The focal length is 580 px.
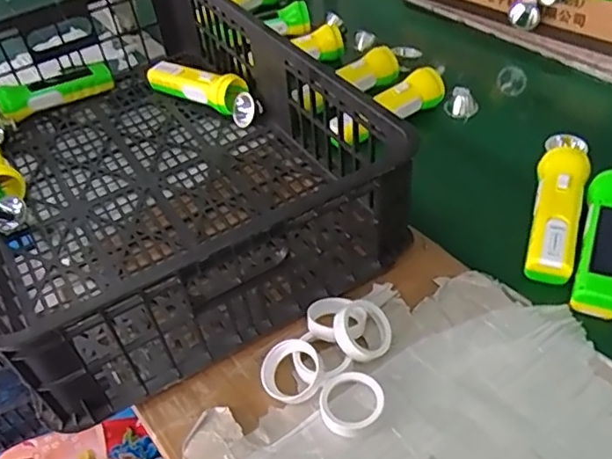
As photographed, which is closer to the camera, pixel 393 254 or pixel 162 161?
pixel 393 254

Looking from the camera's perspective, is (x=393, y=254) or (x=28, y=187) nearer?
(x=393, y=254)

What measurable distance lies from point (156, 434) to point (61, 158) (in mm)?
370

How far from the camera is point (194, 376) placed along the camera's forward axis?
497mm

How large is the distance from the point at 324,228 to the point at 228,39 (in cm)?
30.4

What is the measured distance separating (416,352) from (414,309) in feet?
0.147

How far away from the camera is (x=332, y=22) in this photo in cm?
83.5

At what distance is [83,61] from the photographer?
2.478 ft

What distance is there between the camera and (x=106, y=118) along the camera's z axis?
0.740 m

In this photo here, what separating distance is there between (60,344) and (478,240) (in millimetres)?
622

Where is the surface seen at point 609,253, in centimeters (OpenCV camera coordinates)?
(27.0, 2.2, 52.5)

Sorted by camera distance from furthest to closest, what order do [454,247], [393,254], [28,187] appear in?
[454,247] > [28,187] > [393,254]

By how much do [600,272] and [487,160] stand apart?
0.315m

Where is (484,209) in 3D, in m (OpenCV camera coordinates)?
(0.251, -0.027, 0.836)

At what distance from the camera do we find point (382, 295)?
549 millimetres

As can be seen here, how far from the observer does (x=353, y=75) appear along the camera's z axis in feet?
2.479

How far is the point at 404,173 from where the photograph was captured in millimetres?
496

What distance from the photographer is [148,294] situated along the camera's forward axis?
0.426 metres

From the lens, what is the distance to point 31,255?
0.581 metres

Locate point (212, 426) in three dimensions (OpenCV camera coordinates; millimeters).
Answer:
(-76, 160, 462)

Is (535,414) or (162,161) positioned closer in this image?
(535,414)

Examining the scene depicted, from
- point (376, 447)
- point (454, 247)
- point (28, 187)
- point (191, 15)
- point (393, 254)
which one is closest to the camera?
point (376, 447)

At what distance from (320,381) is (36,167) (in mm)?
426
